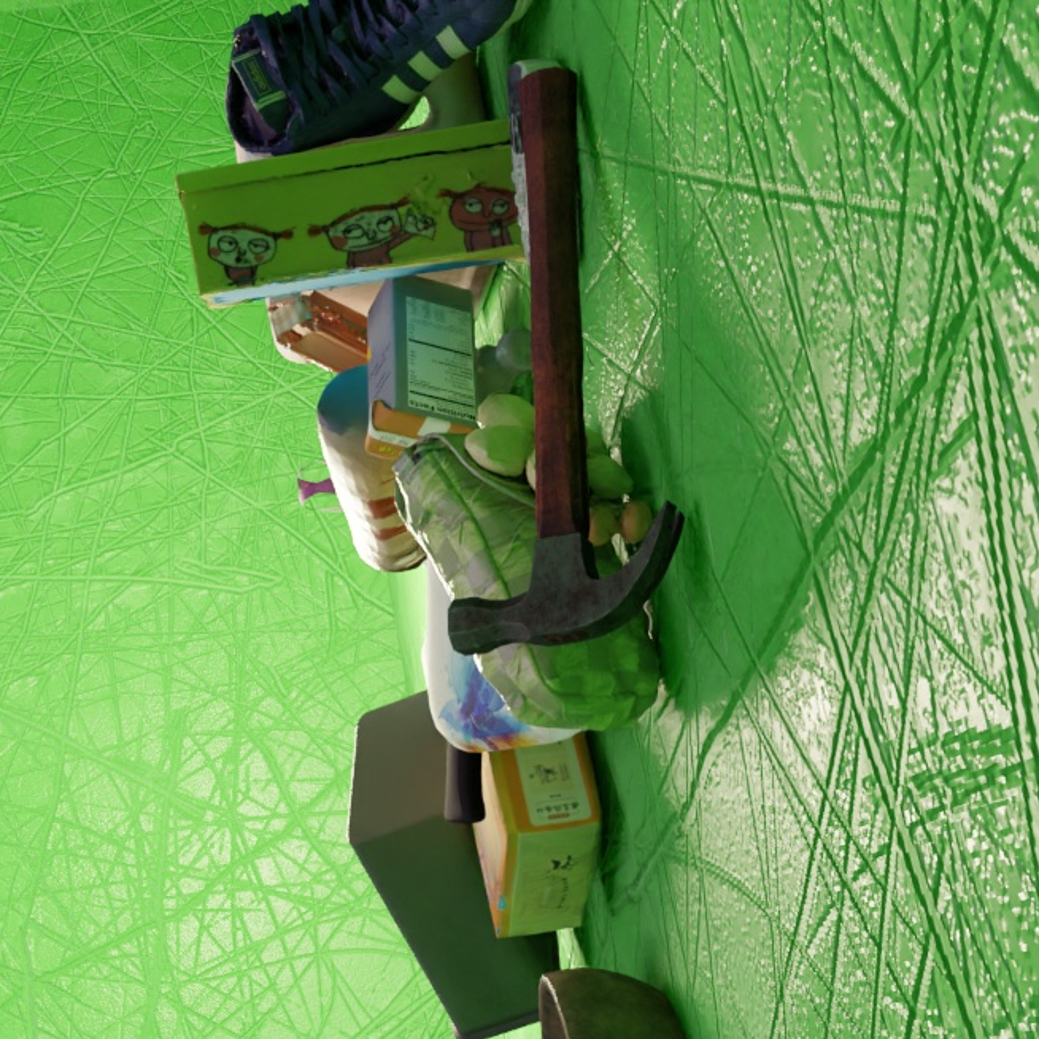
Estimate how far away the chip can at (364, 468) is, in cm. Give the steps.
Edges: (335, 375), (396, 572)
True size across the view ≈ 15.7 cm
Size in the image = √((396 − 335)² + (572 − 375)²) = 206 px
Focal length ≈ 1460 px
Depth = focal length × true size ÷ size in the image = 1460 × 15.7 ÷ 206 = 111.3 cm
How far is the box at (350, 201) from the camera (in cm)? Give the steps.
Edges: (188, 239), (514, 186)
True size across the view ≈ 20.6 cm
Size in the image = √((514 − 188)² + (239 − 186)²) = 330 px
Depth = focal length × true size ÷ size in the image = 1460 × 20.6 ÷ 330 = 91.1 cm
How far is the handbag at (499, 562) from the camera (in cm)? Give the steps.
Edges: (394, 464), (637, 719)
True size across the view ≈ 18.6 cm
Size in the image = √((637 − 394)² + (719 − 464)²) = 352 px
Depth = focal length × true size ÷ size in the image = 1460 × 18.6 ÷ 352 = 77.1 cm
